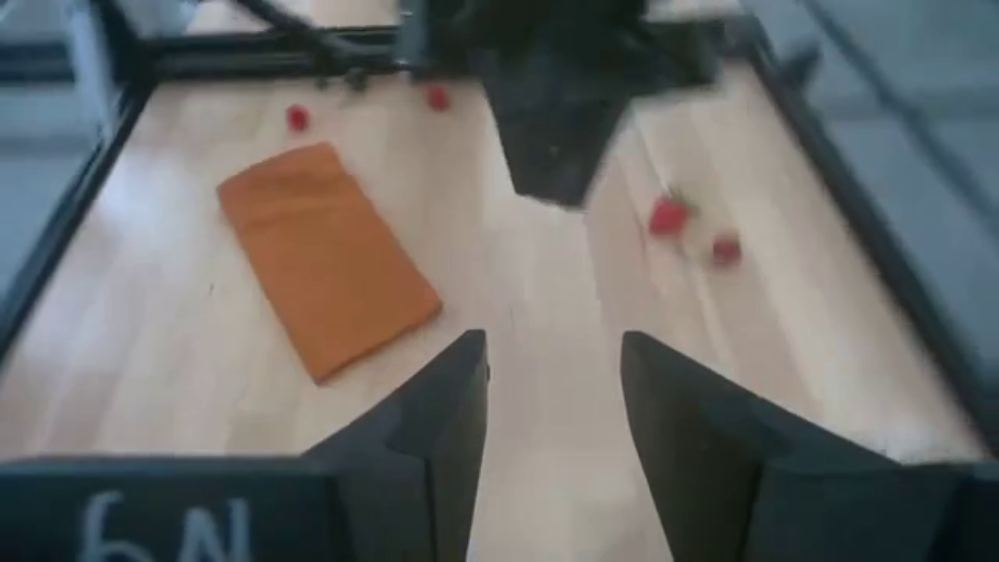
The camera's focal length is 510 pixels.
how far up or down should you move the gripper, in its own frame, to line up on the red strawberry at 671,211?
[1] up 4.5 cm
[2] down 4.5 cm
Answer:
[2]
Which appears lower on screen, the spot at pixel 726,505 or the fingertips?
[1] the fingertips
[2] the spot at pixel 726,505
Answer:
[2]
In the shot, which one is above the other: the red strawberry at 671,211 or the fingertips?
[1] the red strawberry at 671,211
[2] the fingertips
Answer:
[1]
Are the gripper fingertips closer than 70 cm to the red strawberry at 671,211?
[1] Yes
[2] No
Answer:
[1]
